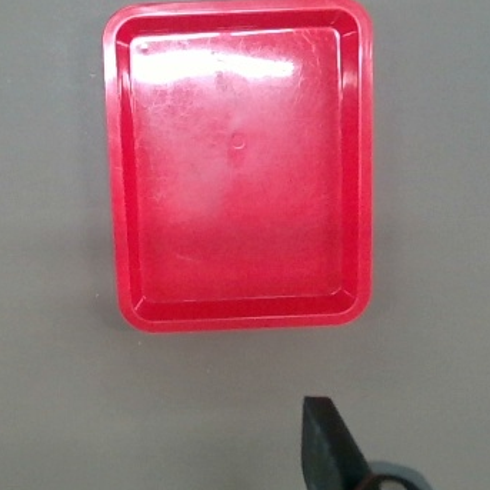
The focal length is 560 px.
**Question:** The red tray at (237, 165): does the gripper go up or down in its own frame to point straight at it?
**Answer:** up

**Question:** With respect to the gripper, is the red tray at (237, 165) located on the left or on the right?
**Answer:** right

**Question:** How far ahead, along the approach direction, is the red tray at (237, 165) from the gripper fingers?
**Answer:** 16.9 in

